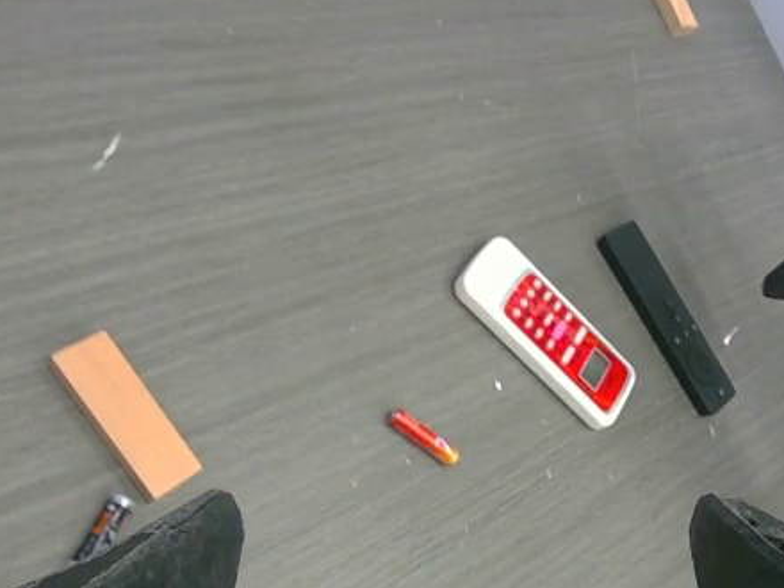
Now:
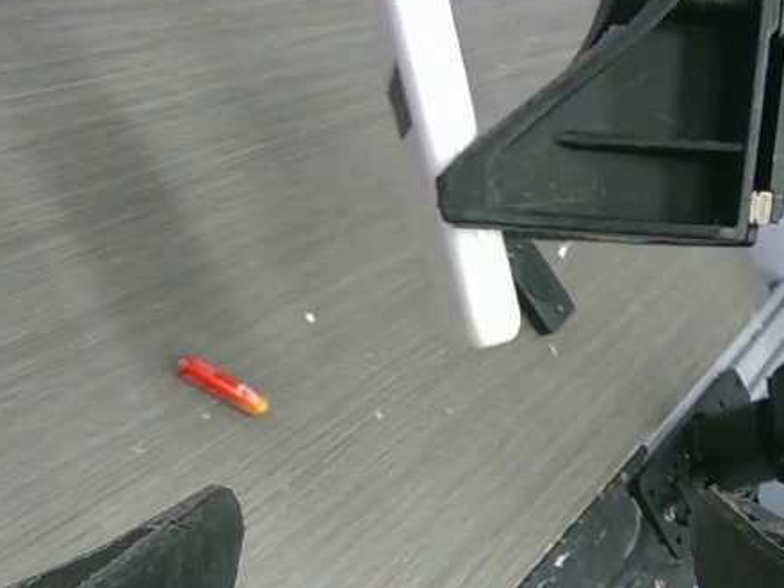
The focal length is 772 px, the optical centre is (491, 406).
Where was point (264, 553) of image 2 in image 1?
[444, 582]
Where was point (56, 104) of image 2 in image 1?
[320, 204]
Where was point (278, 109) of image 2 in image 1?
[486, 208]
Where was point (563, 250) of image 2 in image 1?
[728, 337]
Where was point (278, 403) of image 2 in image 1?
[467, 456]
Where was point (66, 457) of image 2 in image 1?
[302, 482]
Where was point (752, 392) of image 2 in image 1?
out of view
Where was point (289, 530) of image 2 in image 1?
[466, 565]
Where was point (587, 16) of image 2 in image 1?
[766, 122]
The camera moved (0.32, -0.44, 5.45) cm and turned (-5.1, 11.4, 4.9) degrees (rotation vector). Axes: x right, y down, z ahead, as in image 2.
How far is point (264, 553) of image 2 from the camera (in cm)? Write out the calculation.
In image 1: (444, 582)
Lens distortion: small
Corrected for the turn = (444, 582) rotated by (5.1, -11.4, -4.9) degrees = (301, 525)
Disparity in x = 301 - 264 = 37 px
Pixels from centre = 301 - 491 = -190 px
Depth = (focal length * move right - pixels from centre * move ahead) / disparity = (772 * 0.32 - (-190) * 5.45) / 37 = (247.04 - (-1035.5)) / 37 = 1282.54 / 37 = 34.7 cm
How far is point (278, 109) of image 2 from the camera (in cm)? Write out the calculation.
In image 1: (486, 208)
Lens distortion: small
Corrected for the turn = (486, 208) rotated by (5.1, -11.4, -4.9) degrees = (307, 135)
Disparity in x = 307 - 278 = 29 px
Pixels from centre = 307 - 491 = -184 px
Depth = (focal length * move right - pixels from centre * move ahead) / disparity = (772 * 0.32 - (-184) * 5.45) / 29 = (247.04 - (-1002.8)) / 29 = 1249.84 / 29 = 43.1 cm
